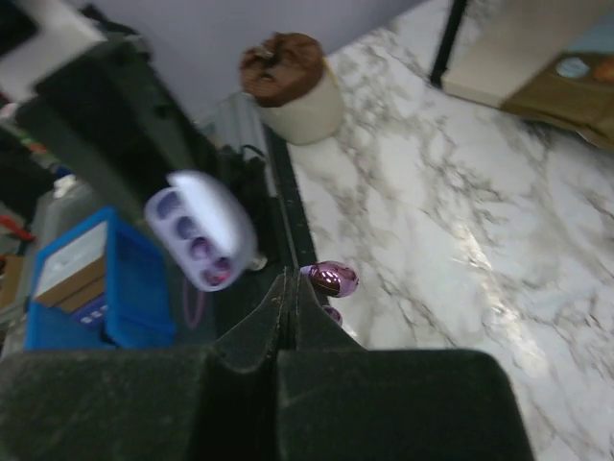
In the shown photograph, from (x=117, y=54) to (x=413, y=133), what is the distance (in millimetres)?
393

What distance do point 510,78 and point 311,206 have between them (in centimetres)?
29.0

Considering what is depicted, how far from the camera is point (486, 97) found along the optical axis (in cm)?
45.5

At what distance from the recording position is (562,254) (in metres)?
0.36

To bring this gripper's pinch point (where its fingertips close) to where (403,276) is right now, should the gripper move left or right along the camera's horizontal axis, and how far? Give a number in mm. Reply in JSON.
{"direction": "right", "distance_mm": 112}

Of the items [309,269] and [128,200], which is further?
[128,200]

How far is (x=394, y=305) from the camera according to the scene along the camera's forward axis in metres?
0.41

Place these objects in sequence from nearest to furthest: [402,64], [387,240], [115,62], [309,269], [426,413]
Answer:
[426,413], [309,269], [115,62], [387,240], [402,64]

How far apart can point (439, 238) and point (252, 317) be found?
36.3 centimetres

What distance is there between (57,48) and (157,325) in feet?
1.22

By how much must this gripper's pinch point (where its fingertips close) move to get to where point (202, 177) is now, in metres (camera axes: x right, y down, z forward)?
(-0.048, -0.047, 0.041)

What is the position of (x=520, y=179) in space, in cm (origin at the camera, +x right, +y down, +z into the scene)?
(23.4, -5.9, 41.4)

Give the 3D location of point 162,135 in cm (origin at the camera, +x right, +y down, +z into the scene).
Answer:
(-8.2, -5.4, 21.0)

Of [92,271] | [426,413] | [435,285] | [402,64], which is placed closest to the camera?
[426,413]

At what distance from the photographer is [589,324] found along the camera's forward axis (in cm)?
33.1

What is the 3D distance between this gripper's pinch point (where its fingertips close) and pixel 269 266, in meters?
0.36

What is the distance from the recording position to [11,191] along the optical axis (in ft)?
5.96

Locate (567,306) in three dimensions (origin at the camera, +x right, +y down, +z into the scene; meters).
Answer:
(0.238, 0.068, 0.343)

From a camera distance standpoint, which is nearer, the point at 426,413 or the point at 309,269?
the point at 426,413

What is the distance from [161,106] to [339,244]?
12.02 inches

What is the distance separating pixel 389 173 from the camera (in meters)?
0.49

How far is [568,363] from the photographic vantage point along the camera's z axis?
0.33 meters

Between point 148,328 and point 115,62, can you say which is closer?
point 115,62

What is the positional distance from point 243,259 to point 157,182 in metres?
0.09

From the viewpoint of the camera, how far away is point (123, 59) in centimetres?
19.9

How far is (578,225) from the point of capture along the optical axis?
37.0 cm

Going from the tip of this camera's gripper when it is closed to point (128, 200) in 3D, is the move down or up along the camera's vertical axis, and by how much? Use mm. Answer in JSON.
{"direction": "up", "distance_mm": 38}
